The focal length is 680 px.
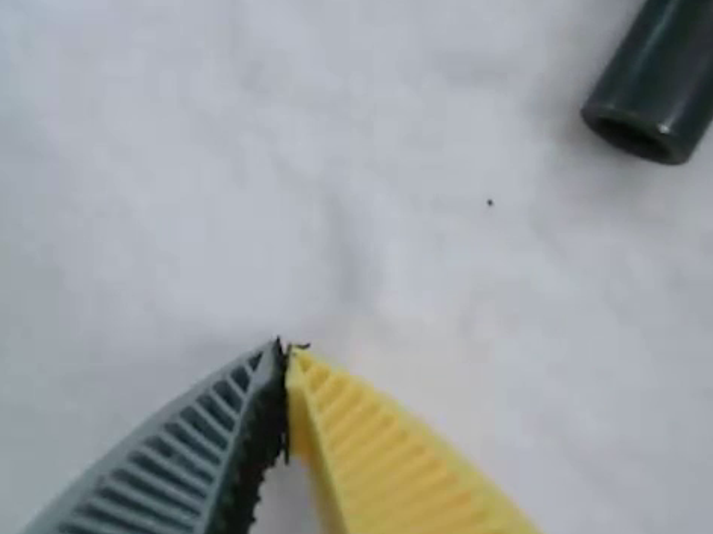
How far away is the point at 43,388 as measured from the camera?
0.14 m

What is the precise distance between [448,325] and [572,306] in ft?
0.08

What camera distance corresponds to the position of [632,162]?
13.9 cm

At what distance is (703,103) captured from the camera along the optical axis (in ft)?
0.41

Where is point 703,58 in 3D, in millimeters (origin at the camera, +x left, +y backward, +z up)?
(-61, -124, 37)

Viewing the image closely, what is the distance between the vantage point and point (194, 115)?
0.14 m

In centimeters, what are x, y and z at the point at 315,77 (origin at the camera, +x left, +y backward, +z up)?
(0.9, -14.3, 4.0)

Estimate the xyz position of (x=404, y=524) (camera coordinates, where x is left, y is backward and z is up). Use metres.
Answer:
(-0.006, -0.091, -0.034)

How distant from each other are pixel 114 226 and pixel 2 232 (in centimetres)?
2.6

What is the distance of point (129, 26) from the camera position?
14.3cm

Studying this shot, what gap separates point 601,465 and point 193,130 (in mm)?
107

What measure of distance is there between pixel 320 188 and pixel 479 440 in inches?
2.38

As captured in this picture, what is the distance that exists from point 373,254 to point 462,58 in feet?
0.15

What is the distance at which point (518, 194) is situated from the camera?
0.14 meters

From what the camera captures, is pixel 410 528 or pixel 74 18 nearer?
pixel 410 528

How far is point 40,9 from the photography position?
14.6cm

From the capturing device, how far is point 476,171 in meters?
0.14

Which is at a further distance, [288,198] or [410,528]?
[288,198]

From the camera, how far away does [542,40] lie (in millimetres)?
139

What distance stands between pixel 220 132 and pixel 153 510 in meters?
0.08
